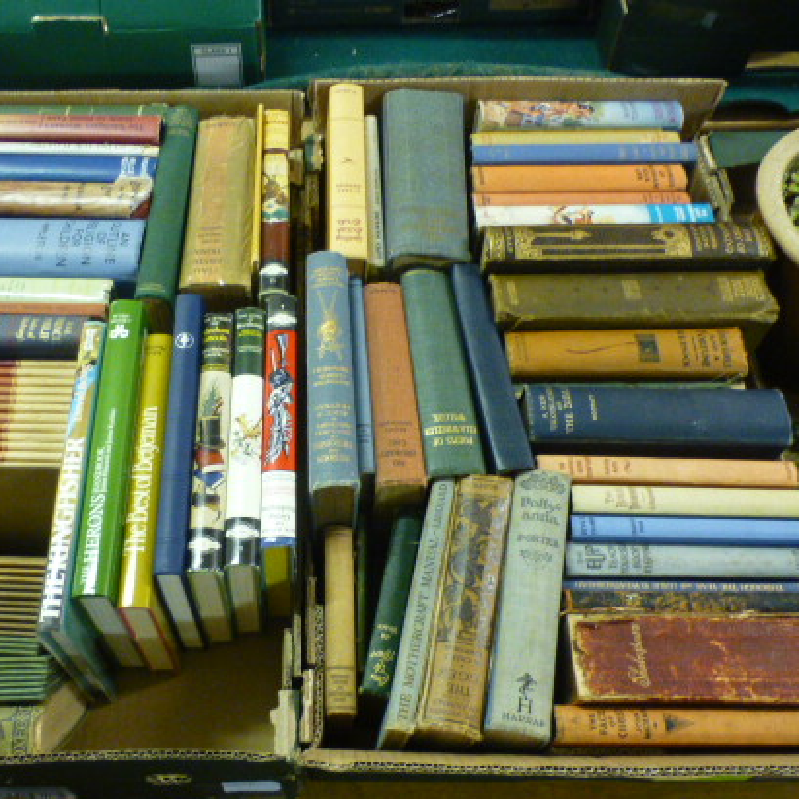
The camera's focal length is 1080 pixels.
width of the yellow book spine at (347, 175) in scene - 3 centimeters.
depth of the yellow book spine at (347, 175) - 85 centimeters.
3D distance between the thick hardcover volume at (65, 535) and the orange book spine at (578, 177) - 50 centimeters.
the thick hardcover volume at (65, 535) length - 24 centimeters.
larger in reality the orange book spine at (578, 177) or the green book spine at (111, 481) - The green book spine.
